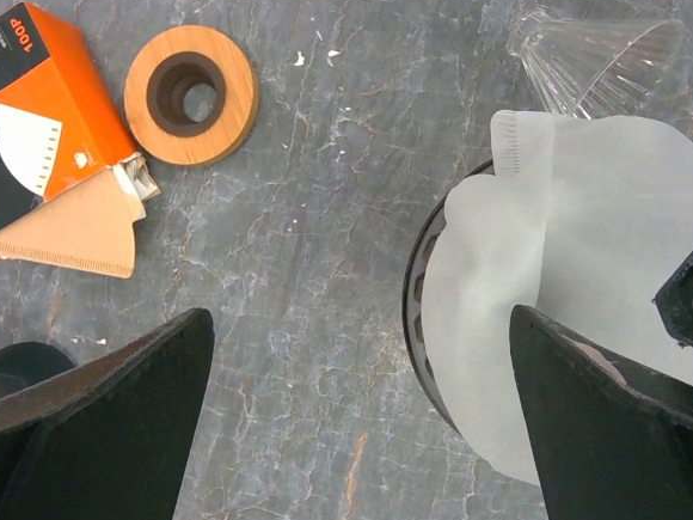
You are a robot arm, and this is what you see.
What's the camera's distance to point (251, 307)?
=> approximately 0.391 m
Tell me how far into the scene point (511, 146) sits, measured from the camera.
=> approximately 0.143 m
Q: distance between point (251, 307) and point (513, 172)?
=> approximately 0.282 m
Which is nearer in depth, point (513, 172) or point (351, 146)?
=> point (513, 172)
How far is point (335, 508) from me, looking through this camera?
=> approximately 0.383 m
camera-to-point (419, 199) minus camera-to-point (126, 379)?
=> approximately 0.267 m
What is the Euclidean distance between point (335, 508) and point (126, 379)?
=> approximately 0.330 m
